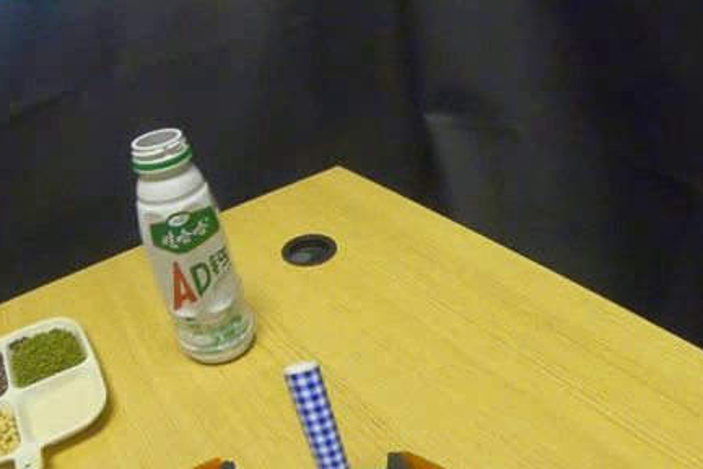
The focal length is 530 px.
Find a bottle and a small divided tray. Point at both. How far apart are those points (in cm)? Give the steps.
Bottle: at (199, 285), depth: about 34.7 cm
Small divided tray: at (54, 407), depth: about 35.4 cm
Difference across the image: about 16.1 cm
Depth difference = 35.4 - 34.7 = 0.7 cm
Straight-line distance = sqrt(difference across the image^2 + depth difference^2) = sqrt(16.1^2 + 0.7^2) = 16.1 cm
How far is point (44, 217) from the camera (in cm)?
61.5
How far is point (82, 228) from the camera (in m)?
0.651
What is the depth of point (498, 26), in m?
0.675
